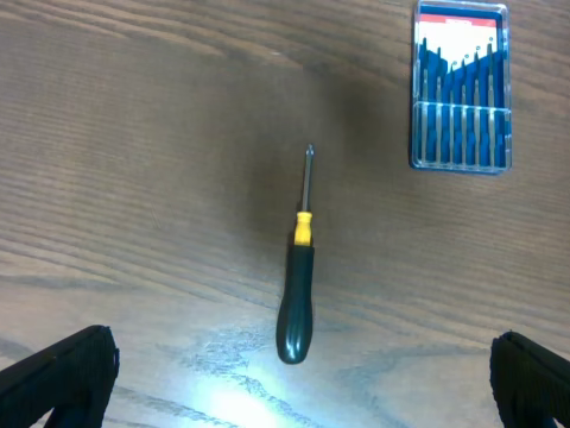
<question>Distance of pixel 466,73 from the lens? No need to be exact.</question>
<answer>That's 0.28 metres.</answer>
<question>depth of pixel 470,80
No need to be exact.</question>
<answer>That's 0.28 metres.</answer>
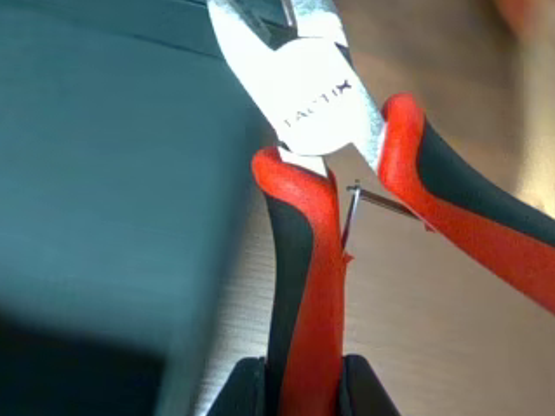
<question>Distance of pixel 350,284 from the lens? No need to be exact.</question>
<answer>That's 0.27 metres.</answer>
<question>depth of pixel 515,14
No need to be exact.</question>
<answer>That's 0.26 metres.</answer>
